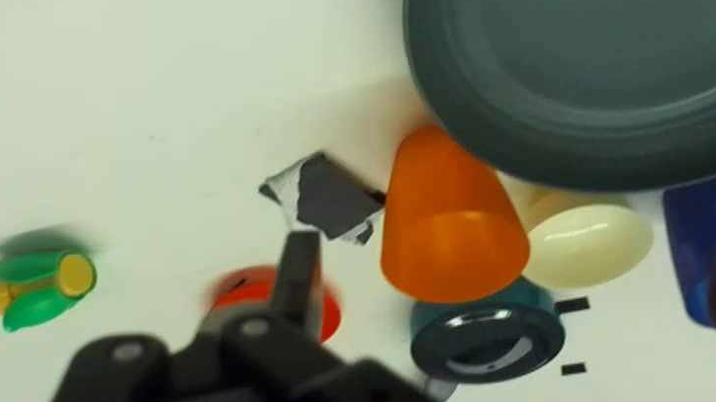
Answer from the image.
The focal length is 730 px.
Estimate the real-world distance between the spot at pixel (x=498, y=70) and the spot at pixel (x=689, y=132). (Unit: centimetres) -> approx 11.6 cm
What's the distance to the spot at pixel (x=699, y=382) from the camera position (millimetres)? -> The spot at pixel (x=699, y=382) sits about 671 mm away.
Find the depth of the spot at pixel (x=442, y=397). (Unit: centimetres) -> Roughly 63.6 cm.
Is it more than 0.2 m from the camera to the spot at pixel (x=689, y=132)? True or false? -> true
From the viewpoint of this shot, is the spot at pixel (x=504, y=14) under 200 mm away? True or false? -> false
